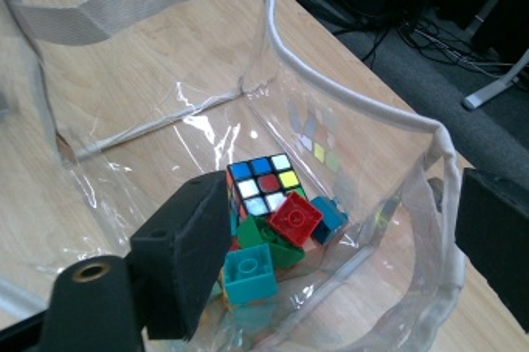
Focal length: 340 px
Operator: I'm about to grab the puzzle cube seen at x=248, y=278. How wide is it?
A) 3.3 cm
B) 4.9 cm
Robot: A
